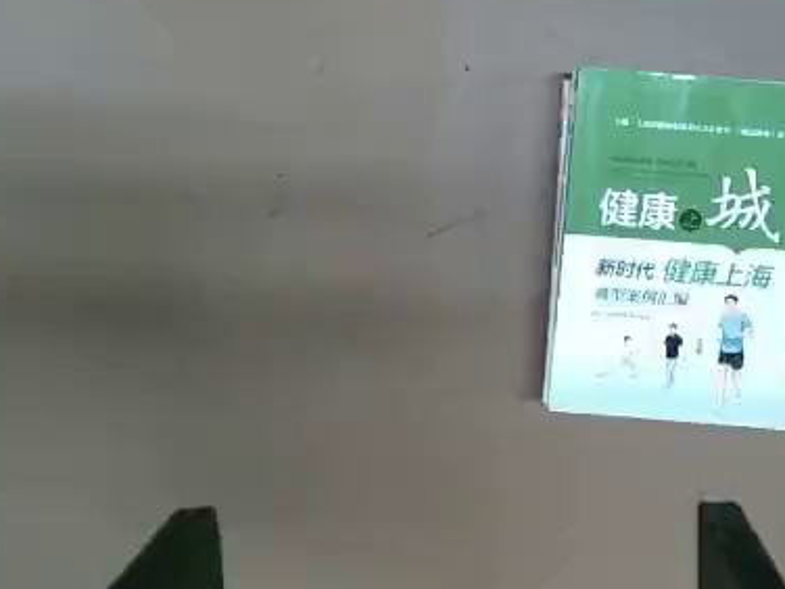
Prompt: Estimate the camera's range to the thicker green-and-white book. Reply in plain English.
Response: From the lens, the thicker green-and-white book is about 55.5 centimeters away.

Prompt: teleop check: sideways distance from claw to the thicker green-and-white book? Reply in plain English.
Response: The off-center distance of the thicker green-and-white book from the gripper centerline is 13.2 centimeters right.

